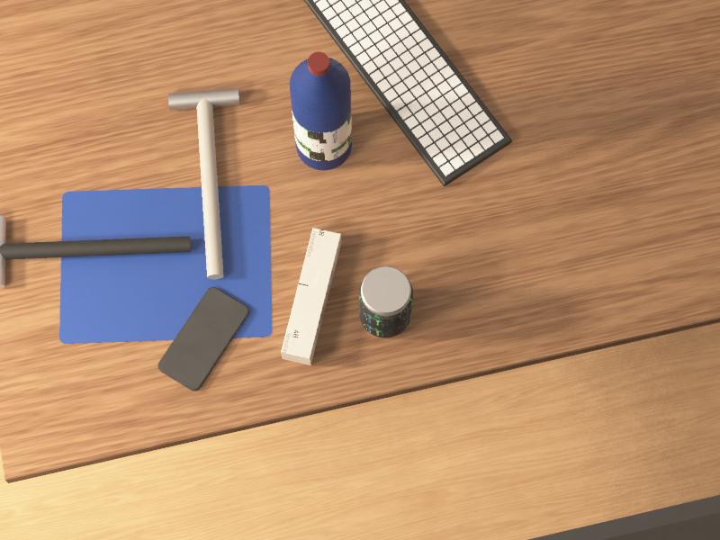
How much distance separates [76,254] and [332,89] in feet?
1.61

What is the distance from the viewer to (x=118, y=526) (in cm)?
336.9

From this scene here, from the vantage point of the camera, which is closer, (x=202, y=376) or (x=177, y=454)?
(x=202, y=376)

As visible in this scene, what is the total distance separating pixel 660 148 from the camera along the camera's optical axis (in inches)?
104.51

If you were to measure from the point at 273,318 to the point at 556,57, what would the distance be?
0.62m

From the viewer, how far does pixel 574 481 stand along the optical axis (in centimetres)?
339.3

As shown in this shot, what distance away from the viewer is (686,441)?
341.6cm

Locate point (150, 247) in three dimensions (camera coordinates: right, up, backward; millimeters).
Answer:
(-319, 34, -2583)

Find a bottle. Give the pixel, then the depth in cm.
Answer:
[321, 112], 242.3 cm

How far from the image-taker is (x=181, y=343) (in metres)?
2.55

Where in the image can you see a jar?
[385, 301]

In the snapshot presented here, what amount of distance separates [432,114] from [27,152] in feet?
2.09

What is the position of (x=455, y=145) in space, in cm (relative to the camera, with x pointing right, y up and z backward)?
(14.9, 19.4, -263.9)

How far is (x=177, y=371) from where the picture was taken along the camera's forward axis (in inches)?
100.04

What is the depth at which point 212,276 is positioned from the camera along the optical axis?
2.58 meters

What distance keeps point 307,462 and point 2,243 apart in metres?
1.02

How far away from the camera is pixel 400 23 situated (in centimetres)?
270.2

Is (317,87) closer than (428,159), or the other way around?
(317,87)

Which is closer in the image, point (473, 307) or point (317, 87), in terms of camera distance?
point (317, 87)
